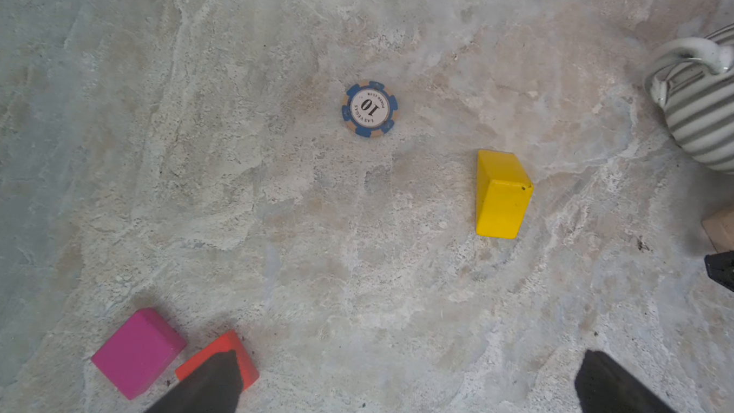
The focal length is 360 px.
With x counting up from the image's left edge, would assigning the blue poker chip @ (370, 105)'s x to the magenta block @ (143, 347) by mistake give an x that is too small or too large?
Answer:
too large
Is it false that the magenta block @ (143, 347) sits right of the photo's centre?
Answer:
yes
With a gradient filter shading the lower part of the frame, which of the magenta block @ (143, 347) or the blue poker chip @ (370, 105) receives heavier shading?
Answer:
the magenta block
